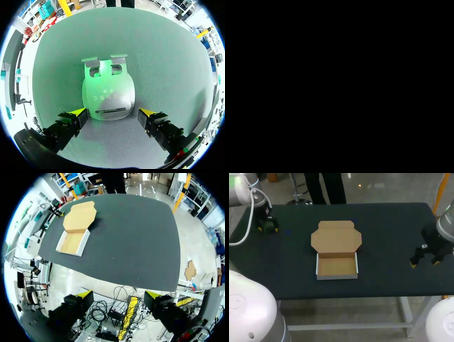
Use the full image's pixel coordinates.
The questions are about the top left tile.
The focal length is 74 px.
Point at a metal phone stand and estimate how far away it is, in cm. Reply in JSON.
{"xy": [108, 93], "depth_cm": 9.5}
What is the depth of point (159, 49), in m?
0.12
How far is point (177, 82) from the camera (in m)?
0.12
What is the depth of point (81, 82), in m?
0.11
